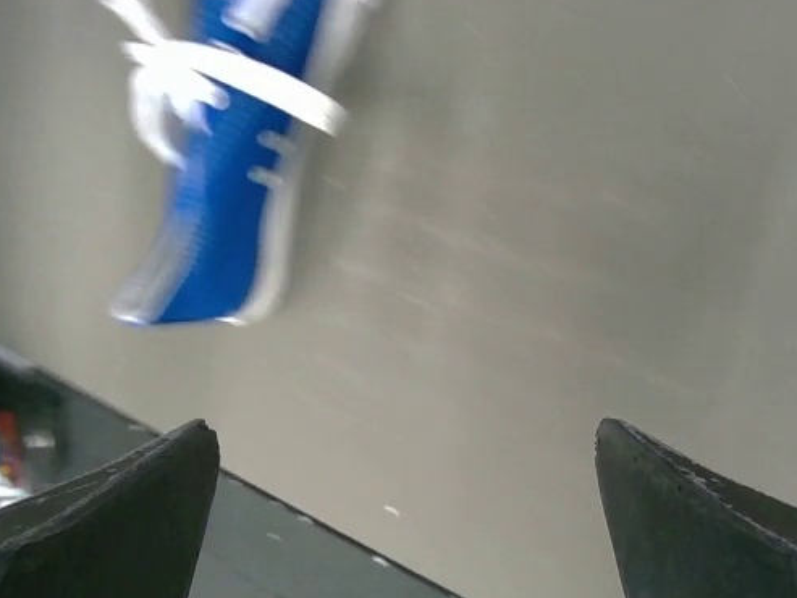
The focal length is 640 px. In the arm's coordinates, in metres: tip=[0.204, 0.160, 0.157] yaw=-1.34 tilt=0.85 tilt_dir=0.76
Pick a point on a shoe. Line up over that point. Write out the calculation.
Shoe: at (280, 18)
Going straight down, the gripper lands at: (574, 344)
Gap right in the image ≈ -0.113 m
Gap up in the image ≈ 0.134 m
Image right, in the arm's axes = (cos(yaw), sin(yaw)) = (cos(-1.34), sin(-1.34)) = (0.229, -0.973)
Image up, in the arm's axes = (-sin(yaw), cos(yaw)) = (0.973, 0.229)
Move = gap right × image right + gap up × image up = -0.113 × (0.229, -0.973) + 0.134 × (0.973, 0.229) = (0.105, 0.141) m
Goal = tip + move = (0.204, 0.160) + (0.105, 0.141) = (0.309, 0.301) m
Distance to move = √(0.105² + 0.141²) = 0.176 m
Lined up to begin with (within 0.02 m)? 0.176 ≥ 0.02, so no
